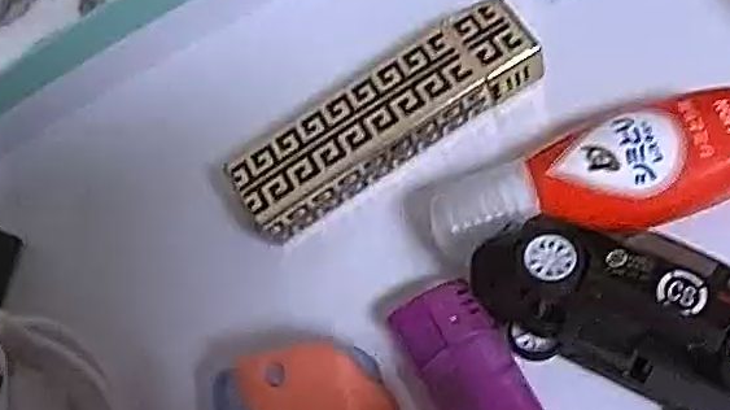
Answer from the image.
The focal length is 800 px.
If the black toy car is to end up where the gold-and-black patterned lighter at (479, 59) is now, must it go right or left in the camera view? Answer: left
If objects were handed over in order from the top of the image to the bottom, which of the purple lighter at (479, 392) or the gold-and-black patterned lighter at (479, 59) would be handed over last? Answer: the purple lighter
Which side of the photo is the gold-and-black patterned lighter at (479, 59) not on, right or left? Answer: left
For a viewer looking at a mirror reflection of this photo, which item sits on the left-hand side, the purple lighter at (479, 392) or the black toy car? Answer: the black toy car
